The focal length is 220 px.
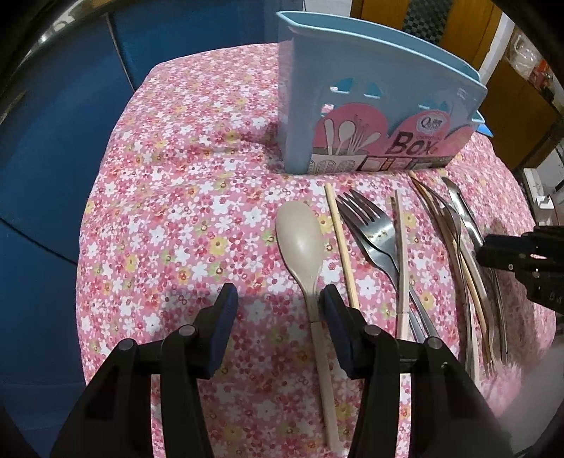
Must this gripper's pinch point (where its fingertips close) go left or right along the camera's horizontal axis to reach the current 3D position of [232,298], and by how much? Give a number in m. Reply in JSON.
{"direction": "left", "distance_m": 0.026}

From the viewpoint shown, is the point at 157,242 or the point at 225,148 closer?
the point at 157,242

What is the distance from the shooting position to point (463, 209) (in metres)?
0.150

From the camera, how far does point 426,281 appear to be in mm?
125

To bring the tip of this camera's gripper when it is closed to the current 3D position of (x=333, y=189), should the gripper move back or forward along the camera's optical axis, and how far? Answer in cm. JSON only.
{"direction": "forward", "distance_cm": 2.4}

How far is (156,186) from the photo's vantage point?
0.155 m

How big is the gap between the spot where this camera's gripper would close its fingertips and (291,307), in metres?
0.014

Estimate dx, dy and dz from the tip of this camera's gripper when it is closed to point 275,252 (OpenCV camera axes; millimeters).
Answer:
(-3, -24, 3)

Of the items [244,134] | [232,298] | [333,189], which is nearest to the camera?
[232,298]

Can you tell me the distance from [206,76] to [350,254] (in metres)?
0.289

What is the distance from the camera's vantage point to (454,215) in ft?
0.439

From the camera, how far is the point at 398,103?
0.324 ft

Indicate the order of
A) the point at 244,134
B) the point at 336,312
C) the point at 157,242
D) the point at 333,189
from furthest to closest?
the point at 244,134 → the point at 333,189 → the point at 157,242 → the point at 336,312

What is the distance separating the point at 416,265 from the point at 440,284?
27 millimetres

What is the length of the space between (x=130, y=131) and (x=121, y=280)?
15.9cm

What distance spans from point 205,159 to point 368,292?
160mm

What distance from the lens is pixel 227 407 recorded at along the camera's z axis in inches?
3.72

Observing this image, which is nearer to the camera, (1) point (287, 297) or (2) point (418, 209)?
(1) point (287, 297)

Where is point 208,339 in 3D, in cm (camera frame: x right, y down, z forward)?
(-2.8, 4.1, 7.5)

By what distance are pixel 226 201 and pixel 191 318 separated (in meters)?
0.081

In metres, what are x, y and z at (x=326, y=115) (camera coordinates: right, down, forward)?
(0.027, -0.071, 0.112)

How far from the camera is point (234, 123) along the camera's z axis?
0.179 metres

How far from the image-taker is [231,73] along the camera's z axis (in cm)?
23.0

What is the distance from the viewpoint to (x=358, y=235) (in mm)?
134

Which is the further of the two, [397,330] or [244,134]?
[244,134]

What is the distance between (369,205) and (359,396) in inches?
4.99

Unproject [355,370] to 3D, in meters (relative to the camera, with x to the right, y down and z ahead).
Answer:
(0.025, 0.045, 0.060)
